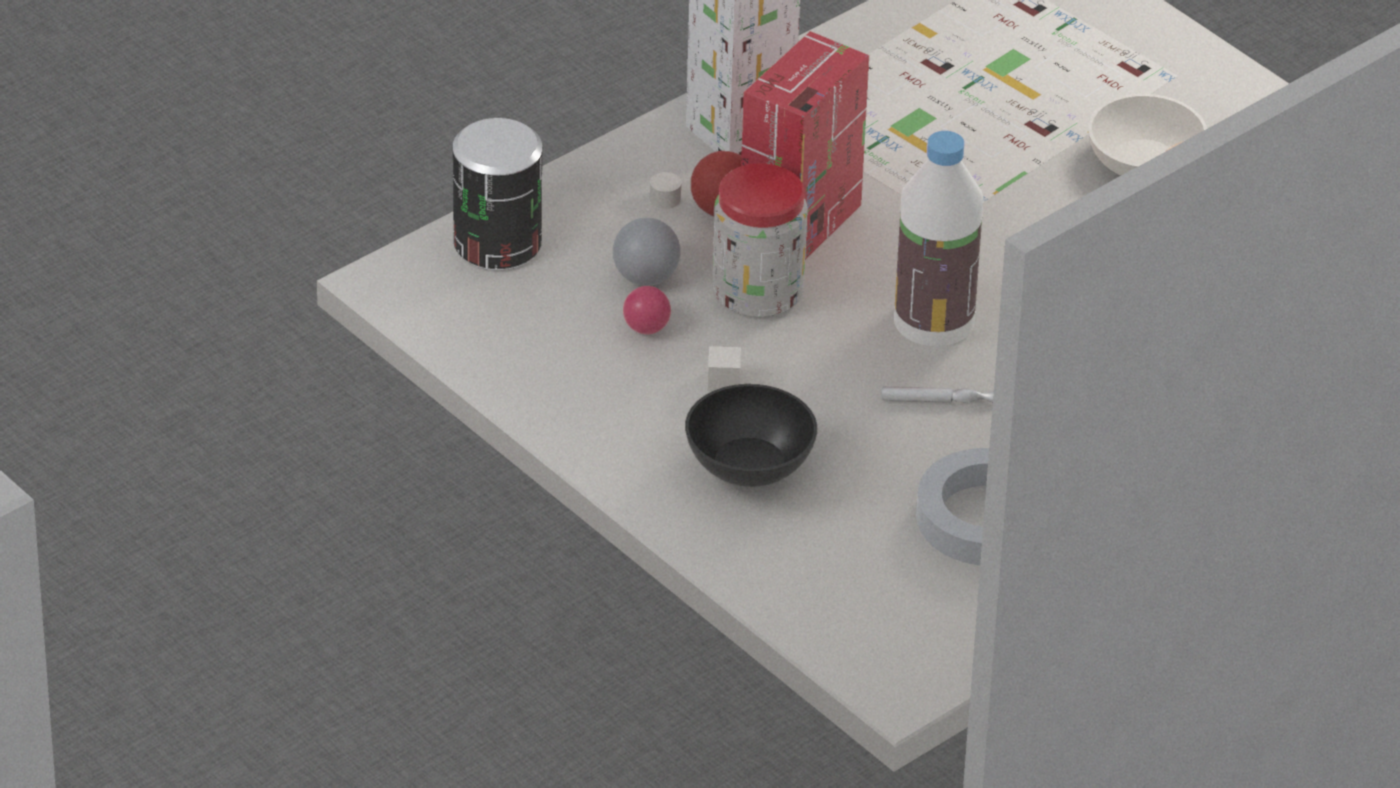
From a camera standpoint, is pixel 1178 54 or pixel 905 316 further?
pixel 1178 54

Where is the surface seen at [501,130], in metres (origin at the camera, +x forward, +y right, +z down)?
(4.535, -0.164, -0.218)

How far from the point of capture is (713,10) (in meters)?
4.606

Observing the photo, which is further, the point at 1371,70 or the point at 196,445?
the point at 196,445

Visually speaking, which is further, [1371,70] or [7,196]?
[7,196]

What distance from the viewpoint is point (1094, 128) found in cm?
469.2

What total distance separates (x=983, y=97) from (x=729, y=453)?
1.733ft

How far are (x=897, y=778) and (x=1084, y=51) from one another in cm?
69.3

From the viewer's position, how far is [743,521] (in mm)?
4340

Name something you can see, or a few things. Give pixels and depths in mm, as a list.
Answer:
- box [813, 127]: 4499 mm
- bowl [751, 433]: 4410 mm

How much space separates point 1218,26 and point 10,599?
2.661 metres

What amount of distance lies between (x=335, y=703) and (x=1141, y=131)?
940 millimetres

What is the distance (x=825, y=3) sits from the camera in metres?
5.882

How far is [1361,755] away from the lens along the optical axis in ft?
14.569

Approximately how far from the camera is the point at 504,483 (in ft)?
17.335

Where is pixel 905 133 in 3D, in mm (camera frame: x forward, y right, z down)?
(4722, 177, -225)

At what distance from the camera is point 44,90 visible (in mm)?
5735

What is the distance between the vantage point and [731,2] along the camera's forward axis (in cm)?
457.6
